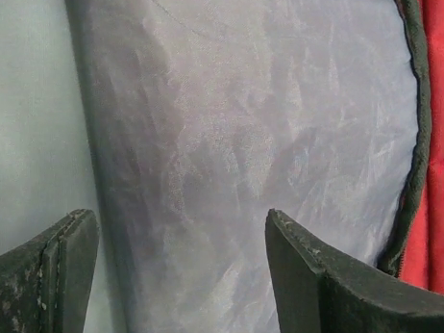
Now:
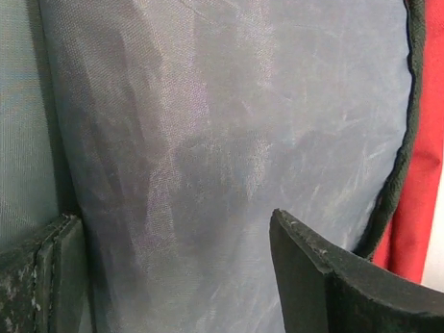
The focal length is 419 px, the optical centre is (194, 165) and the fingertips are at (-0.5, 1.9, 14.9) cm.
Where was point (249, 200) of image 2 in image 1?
[258, 189]
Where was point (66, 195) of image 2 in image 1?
[99, 181]
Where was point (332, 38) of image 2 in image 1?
[320, 46]
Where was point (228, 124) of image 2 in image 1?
[229, 120]
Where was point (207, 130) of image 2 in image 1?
[210, 124]
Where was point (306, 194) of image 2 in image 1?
[317, 188]
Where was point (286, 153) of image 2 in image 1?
[288, 147]
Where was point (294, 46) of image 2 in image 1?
[284, 54]
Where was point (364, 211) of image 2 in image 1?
[388, 211]
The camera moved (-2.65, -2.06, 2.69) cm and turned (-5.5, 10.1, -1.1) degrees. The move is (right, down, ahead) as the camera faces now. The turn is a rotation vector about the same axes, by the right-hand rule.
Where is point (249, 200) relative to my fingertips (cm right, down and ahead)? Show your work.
Same point in image 1: (258, 189)
Lens distortion: small
Corrected for the turn = (258, 189) rotated by (5.5, -10.1, 1.1) degrees = (183, 149)
Disparity in x = 183 - 249 = -66 px
Pixels from centre = 183 - 194 = -11 px
Depth = (focal length * move right - pixels from centre * move ahead) / disparity = (419 * (-2.65) - (-11) * 2.69) / (-66) = (-1110.35 - (-29.59)) / (-66) = -1080.76 / (-66) = 16.4 cm
Right of the camera = (x - centre x) * depth / focal length = (249 - 194) * 16.4 / 419 = 2.2 cm
Down from the camera = (y - centre y) * depth / focal length = (200 - 165) * 16.4 / 419 = 1.4 cm
From the fingertips = (right, down, depth) - fingertips = (2.2, 1.4, 16.4) - (-0.5, 1.9, 14.9) = (2.7, -0.5, 1.5) cm
Would closing now pinch that exact spot? maybe
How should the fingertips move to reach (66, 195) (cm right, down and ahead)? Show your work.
Same point in image 1: (99, 181)
Lens distortion: small
Corrected for the turn = (99, 181) rotated by (5.5, -10.1, 1.1) degrees = (17, 138)
Disparity in y = 138 - 195 = -57 px
Pixels from centre = 138 - 165 = -27 px
Depth = (focal length * move down - pixels from centre * move ahead) / disparity = (419 * (-2.06) - (-27) * 2.69) / (-57) = (-863.14 - (-72.63)) / (-57) = -790.51 / (-57) = 13.9 cm
Right of the camera = (x - centre x) * depth / focal length = (66 - 194) * 13.9 / 419 = -4.2 cm
Down from the camera = (y - centre y) * depth / focal length = (195 - 165) * 13.9 / 419 = 1.0 cm
From the fingertips = (right, down, depth) - fingertips = (-4.2, 1.0, 13.9) - (-0.5, 1.9, 14.9) = (-3.7, -0.9, -1.0) cm
Would closing now pinch that exact spot? maybe
